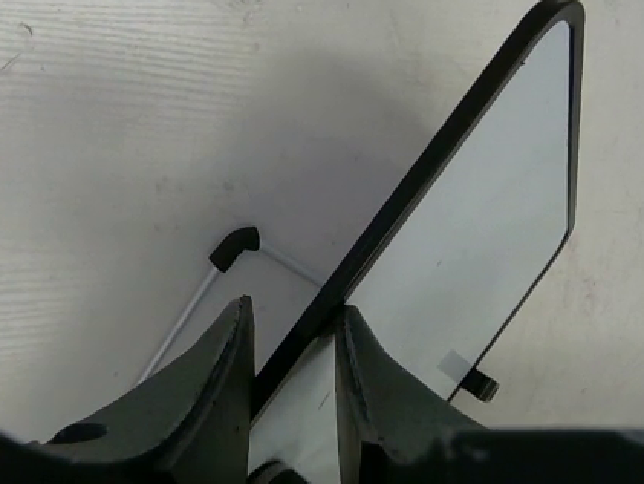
Q1. What's the camera's distance to the point at (435, 192)? Reply in plain English.
A1. It's roughly 15.4cm from the lens.

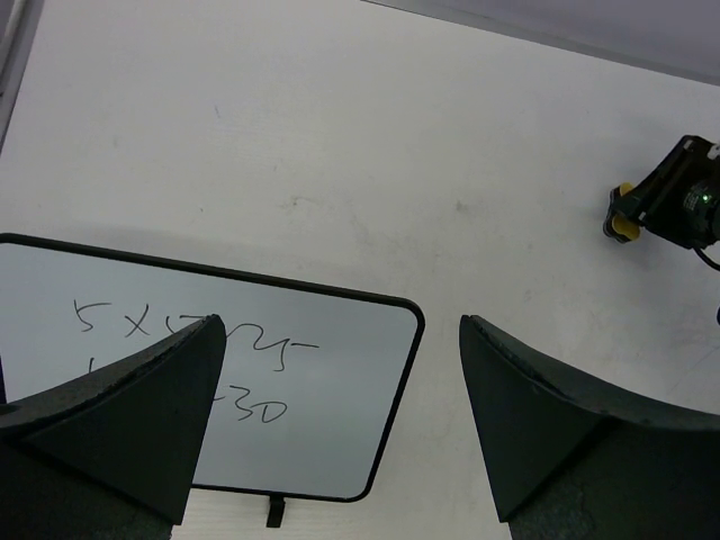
Q2. What's the camera's distance to the point at (579, 415)? Reply in plain English.
A2. It's roughly 7.1cm from the lens.

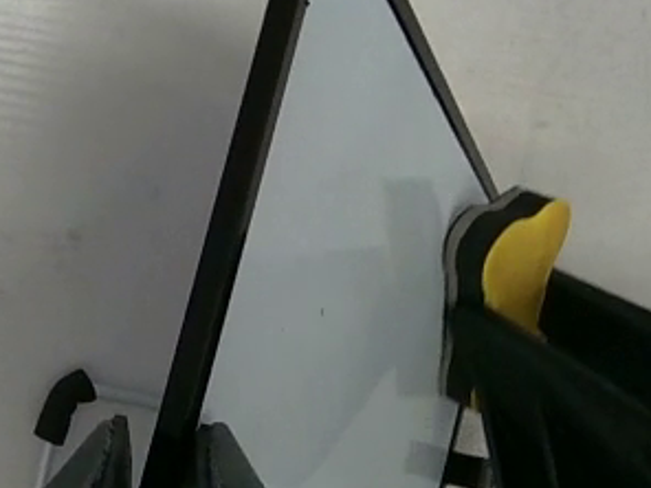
Q3. What's the camera's distance to the point at (64, 218)? Reply in plain English.
A3. It's roughly 26.7cm from the lens.

